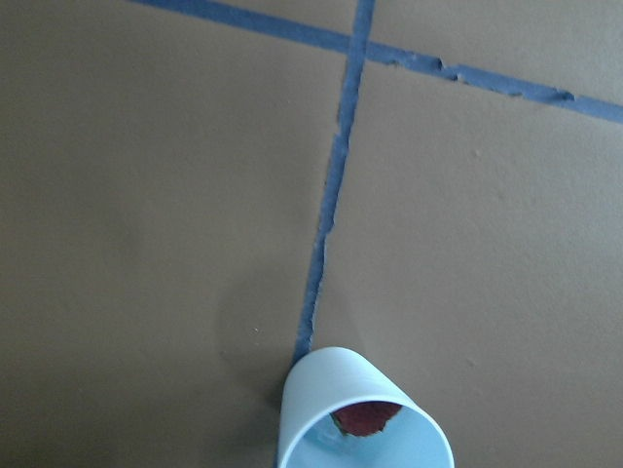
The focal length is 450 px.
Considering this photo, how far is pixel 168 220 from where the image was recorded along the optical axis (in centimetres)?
24.3

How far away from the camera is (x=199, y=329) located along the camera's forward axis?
0.253 metres

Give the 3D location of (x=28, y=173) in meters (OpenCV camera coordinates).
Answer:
(-0.144, -0.032, 0.230)

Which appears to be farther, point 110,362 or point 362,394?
point 110,362

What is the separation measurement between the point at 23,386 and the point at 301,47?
23.6cm

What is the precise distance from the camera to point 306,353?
26.3 cm

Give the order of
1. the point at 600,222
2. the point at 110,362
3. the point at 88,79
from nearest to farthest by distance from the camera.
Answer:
the point at 88,79 → the point at 110,362 → the point at 600,222

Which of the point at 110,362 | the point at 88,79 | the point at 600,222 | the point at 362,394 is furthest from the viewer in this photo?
the point at 600,222

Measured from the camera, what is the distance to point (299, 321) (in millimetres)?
261

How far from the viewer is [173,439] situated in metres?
0.259

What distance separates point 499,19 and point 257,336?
0.225 m

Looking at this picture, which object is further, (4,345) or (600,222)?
(600,222)

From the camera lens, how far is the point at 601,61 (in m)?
0.265

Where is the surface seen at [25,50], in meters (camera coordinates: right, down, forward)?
(-0.141, -0.092, 0.222)

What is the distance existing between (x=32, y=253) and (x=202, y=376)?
11.2 cm

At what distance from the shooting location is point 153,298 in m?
0.248

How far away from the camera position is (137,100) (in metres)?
0.233

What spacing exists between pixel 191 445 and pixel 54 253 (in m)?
0.131

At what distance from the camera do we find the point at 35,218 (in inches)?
9.20

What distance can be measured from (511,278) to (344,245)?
107 mm

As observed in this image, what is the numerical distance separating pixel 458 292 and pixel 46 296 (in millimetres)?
231

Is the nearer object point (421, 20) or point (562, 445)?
point (421, 20)

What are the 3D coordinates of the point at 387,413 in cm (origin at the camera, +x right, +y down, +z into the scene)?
(4.0, 9.4, 24.1)
